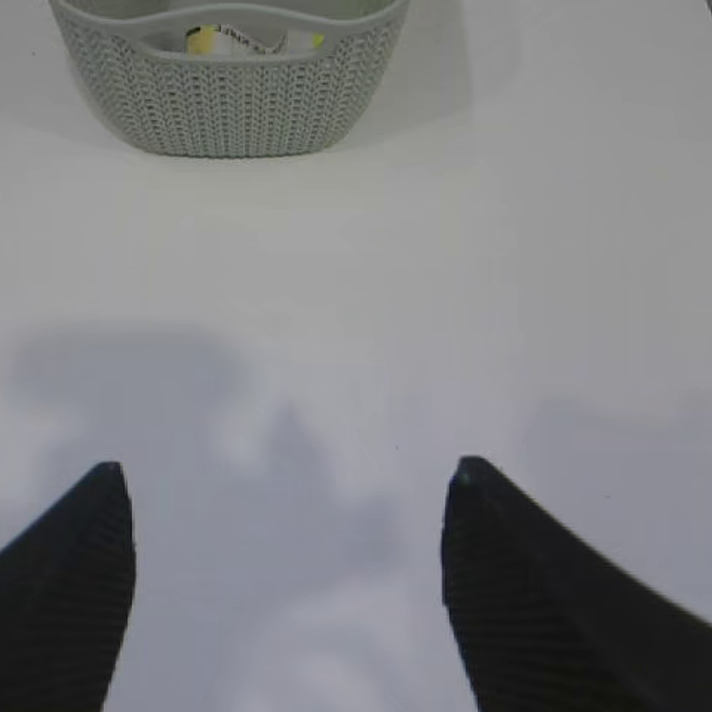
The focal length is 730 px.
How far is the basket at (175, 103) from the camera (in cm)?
31.6
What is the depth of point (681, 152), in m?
0.373
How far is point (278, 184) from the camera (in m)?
0.354
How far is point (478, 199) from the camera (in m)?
0.355
